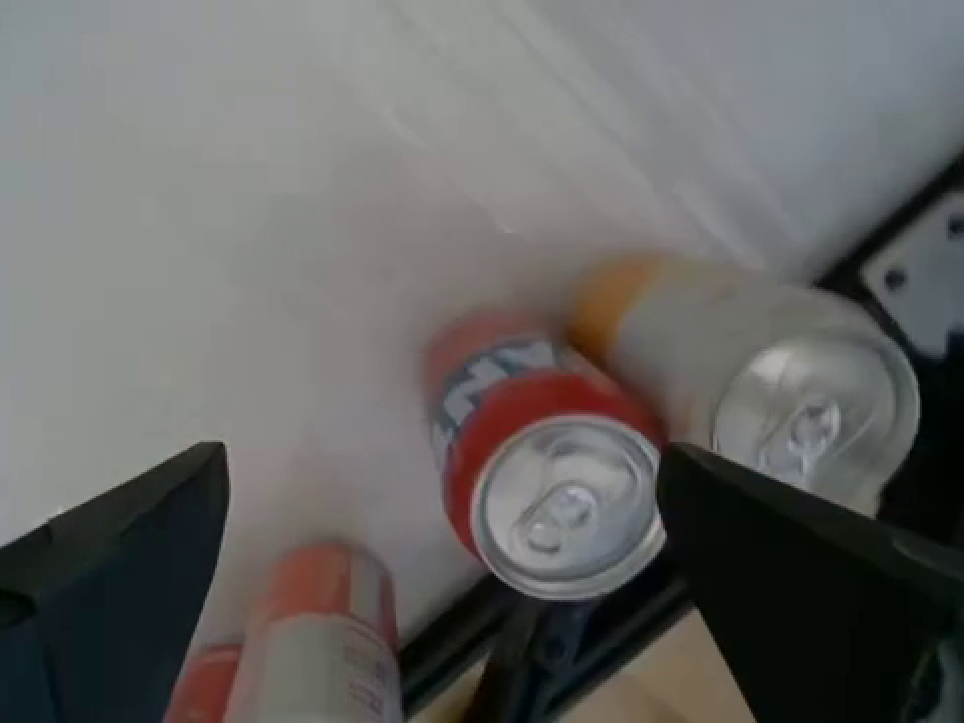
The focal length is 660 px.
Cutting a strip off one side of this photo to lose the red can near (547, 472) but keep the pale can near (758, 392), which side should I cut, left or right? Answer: left
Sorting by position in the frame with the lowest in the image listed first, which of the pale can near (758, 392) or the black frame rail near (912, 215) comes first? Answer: the pale can
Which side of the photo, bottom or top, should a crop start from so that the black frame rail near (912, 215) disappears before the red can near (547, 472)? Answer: top
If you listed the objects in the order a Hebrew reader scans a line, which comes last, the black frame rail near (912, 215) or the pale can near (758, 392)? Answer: the pale can
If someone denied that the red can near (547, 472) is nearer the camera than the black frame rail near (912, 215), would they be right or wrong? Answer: wrong
